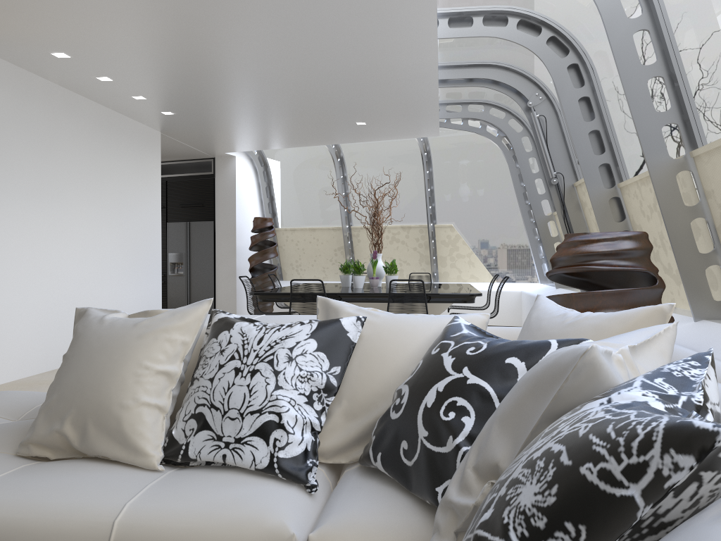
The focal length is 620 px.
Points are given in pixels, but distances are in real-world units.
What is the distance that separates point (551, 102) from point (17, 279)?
564 cm

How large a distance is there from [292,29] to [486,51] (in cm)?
243

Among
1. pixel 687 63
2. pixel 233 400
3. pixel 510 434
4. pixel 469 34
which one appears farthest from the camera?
pixel 469 34

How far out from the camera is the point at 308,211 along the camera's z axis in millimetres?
11487

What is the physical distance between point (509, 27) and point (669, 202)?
7.85 ft

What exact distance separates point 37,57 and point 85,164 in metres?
1.54

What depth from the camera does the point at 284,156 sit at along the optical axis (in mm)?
11219

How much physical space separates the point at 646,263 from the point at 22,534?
277cm

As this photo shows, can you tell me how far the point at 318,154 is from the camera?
36.0 ft

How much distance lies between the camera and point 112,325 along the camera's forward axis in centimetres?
205

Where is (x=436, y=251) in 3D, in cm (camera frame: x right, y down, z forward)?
(132, -32, 1076)

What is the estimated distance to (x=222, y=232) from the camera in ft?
35.5

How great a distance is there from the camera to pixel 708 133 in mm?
3565

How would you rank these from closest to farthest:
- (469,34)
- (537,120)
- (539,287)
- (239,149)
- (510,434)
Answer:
(510,434), (469,34), (537,120), (539,287), (239,149)

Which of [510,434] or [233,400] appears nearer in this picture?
[510,434]

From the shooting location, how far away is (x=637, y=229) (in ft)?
16.7

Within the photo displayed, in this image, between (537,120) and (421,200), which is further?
(421,200)

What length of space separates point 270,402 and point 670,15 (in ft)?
10.8

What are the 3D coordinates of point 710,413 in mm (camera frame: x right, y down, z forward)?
(486, 198, 866)

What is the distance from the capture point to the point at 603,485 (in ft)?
2.20

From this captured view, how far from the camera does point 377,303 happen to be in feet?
22.6

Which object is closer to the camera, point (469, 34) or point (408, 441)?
point (408, 441)

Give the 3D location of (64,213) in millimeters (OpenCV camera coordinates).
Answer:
(-3081, -597, 6497)
